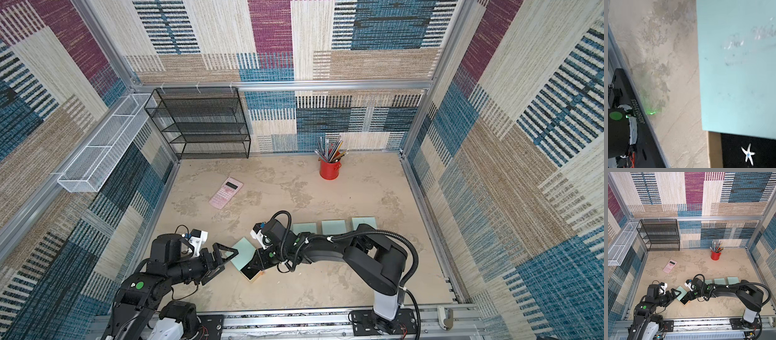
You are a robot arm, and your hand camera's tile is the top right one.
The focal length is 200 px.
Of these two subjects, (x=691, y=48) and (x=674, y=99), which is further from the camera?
(x=674, y=99)

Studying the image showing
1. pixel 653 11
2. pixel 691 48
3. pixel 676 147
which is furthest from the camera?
pixel 653 11

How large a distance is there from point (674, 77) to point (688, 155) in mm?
80

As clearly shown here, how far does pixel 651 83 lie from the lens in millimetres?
282

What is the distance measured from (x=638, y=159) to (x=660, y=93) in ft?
0.30

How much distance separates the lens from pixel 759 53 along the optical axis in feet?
0.32

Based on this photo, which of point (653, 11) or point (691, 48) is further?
point (653, 11)

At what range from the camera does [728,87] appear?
11.7cm

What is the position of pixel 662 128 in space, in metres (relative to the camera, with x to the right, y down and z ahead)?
(-0.032, 0.050, 0.258)

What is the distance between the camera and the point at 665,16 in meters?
0.25

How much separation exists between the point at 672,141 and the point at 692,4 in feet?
0.46

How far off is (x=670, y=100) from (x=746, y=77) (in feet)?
0.49

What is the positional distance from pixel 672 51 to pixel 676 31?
2.1cm

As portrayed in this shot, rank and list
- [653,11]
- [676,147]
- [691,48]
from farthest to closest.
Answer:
[653,11] > [676,147] > [691,48]

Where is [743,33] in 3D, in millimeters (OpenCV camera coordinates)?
(29, -26, 107)

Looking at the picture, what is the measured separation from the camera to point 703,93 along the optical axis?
135 mm

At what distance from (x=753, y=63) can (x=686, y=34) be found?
127mm

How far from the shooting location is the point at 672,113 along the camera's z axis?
0.24m

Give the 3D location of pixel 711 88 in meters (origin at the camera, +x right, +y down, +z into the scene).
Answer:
(0.013, 0.003, 0.129)

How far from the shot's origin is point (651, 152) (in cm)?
26.4

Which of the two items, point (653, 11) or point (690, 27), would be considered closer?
point (690, 27)

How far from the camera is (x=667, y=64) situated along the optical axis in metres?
0.25

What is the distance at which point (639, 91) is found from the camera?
313 millimetres
